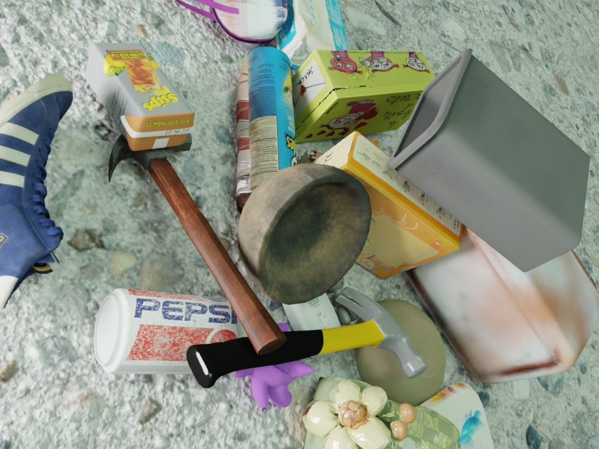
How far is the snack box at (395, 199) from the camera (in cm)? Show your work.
Opposite edges: (321, 154), (432, 260)
Real span parallel to the image plane ≈ 20.3 cm
Span in pixels = √((432 - 321)² + (260 - 154)²) = 153 px
Focal length ≈ 570 px
Depth = focal length · real span / span in pixels = 570 · 20.3 / 153 = 75.6 cm
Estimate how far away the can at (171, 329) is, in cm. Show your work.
Opposite edges: (95, 323), (237, 337)
Real span parallel to the image plane ≈ 14.1 cm
Span in pixels = √((237 - 95)² + (337 - 323)²) = 143 px
Depth = focal length · real span / span in pixels = 570 · 14.1 / 143 = 56.2 cm
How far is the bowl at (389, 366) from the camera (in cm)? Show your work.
Opposite edges: (400, 299), (400, 403)
Real span parallel to the image plane ≈ 13.9 cm
Span in pixels = 403 - 299 = 104 px
Depth = focal length · real span / span in pixels = 570 · 13.9 / 104 = 76.2 cm
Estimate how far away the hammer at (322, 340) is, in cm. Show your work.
Opposite edges: (187, 350), (409, 339)
Real span parallel to the image plane ≈ 23.6 cm
Span in pixels = √((409 - 187)² + (350 - 339)²) = 222 px
Depth = focal length · real span / span in pixels = 570 · 23.6 / 222 = 60.6 cm
